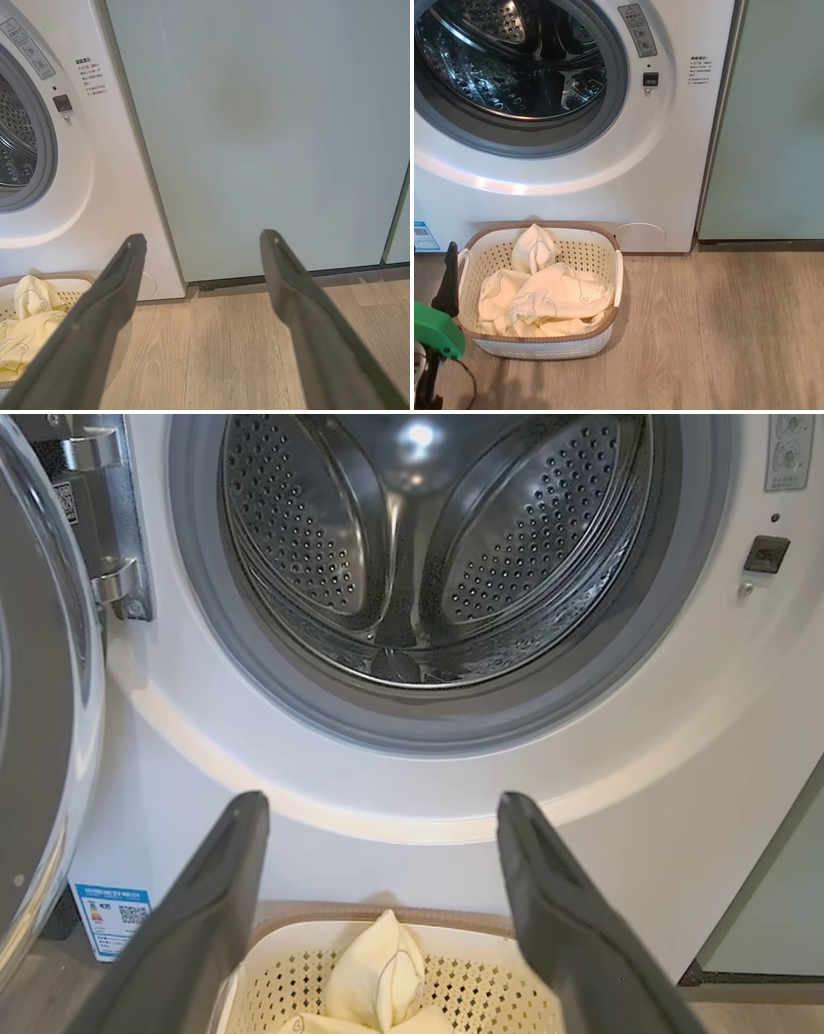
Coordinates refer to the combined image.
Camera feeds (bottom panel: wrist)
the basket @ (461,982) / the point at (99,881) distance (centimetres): 34
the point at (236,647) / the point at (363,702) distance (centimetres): 10
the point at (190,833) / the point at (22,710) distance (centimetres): 23
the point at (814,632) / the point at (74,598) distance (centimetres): 41
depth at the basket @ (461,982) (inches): 21
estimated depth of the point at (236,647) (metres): 0.39
